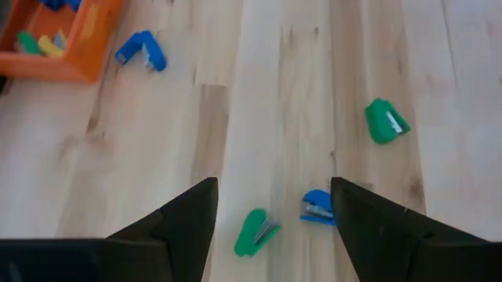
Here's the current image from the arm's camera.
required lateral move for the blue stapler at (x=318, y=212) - right
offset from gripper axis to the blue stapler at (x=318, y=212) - right 4.1 cm, down 6.3 cm
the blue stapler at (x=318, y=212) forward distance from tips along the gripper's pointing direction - 7.2 cm
